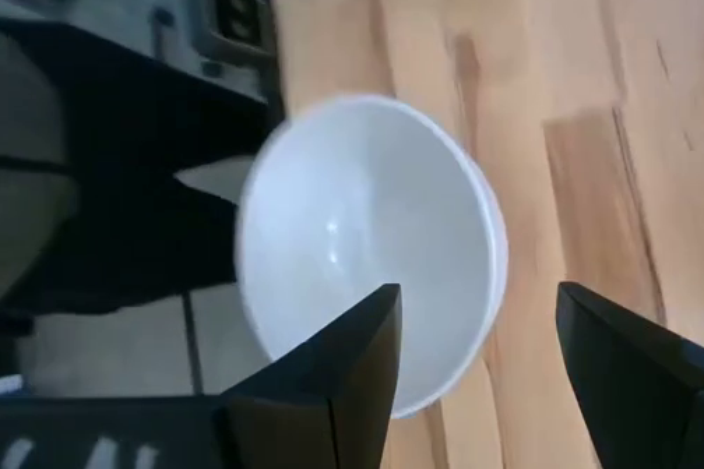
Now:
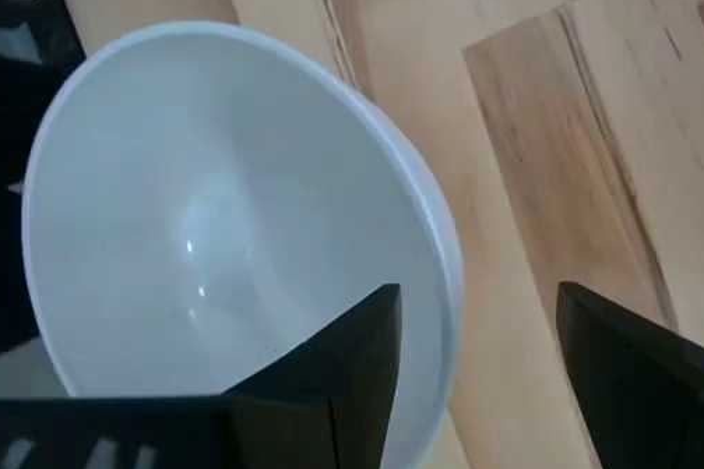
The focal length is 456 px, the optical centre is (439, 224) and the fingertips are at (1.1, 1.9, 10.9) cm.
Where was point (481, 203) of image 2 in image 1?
[538, 232]
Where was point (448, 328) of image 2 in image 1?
[486, 309]
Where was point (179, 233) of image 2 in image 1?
[328, 240]
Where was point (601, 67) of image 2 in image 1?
[637, 149]
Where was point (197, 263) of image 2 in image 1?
[337, 263]
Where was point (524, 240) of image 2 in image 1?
[565, 263]
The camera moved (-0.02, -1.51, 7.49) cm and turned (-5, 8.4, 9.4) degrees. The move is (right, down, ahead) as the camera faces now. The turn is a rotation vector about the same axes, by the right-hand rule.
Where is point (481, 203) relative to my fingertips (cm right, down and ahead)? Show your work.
Match in image 1: (538, 232)
Lens distortion: small
Corrected for the turn = (538, 232) rotated by (5, -8.4, -9.4) degrees = (467, 182)
Disparity in y = 182 - 203 = -21 px
Pixels from centre = 182 - 224 = -42 px
Depth = (focal length × move down - pixels from centre × move ahead) / disparity = (456 × (-1.51) - (-42) × 7.49) / (-21) = (-688.56 - (-314.58)) / (-21) = -373.98 / (-21) = 17.8 cm
Right of the camera = (x - centre x) × depth / focal length = (481 - 439) × 17.8 / 456 = 1.6 cm
Down from the camera = (y - centre y) × depth / focal length = (203 - 224) × 17.8 / 456 = -0.8 cm
Offset = (right, down, depth) - fingertips = (1.6, -0.8, 17.8) - (1.1, 1.9, 10.9) = (0.5, -2.7, 6.9) cm
Between the fingers? no
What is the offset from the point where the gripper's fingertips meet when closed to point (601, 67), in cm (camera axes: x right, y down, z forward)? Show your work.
Match in image 1: (637, 149)
Lens distortion: small
Corrected for the turn = (637, 149) rotated by (5, -8.4, -9.4) degrees = (548, 87)
Disparity in x = 548 - 601 = -53 px
Pixels from centre = 548 - 439 = 109 px
Depth = (focal length × move right - pixels from centre × move ahead) / disparity = (456 × (-0.02) - 109 × 7.49) / (-53) = (-9.12 - 816.41) / (-53) = -825.53 / (-53) = 15.6 cm
Right of the camera = (x - centre x) × depth / focal length = (601 - 439) × 15.6 / 456 = 5.5 cm
Down from the camera = (y - centre y) × depth / focal length = (67 - 224) × 15.6 / 456 = -5.4 cm
Offset = (right, down, depth) - fingertips = (5.5, -5.4, 15.6) - (1.1, 1.9, 10.9) = (4.4, -7.3, 4.7) cm
Between the fingers? no
